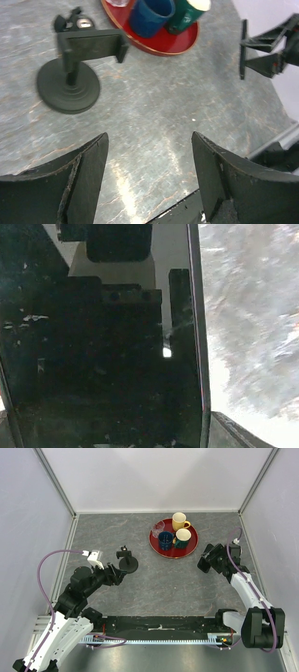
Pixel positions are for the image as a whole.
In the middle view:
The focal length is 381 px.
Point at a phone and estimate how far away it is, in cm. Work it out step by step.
Position in the image: (95, 327)
Opposite edges: (0, 383), (207, 355)
Apparent size = √((207 − 0)² + (383 − 355)²) = 209 px
Actual size ≈ 7.4 cm
Distance from the camera = focal length × actual size / apparent size = 381 × 7.4 / 209 = 13.5 cm
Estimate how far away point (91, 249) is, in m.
0.120
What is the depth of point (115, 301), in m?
0.126
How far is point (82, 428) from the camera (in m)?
0.142
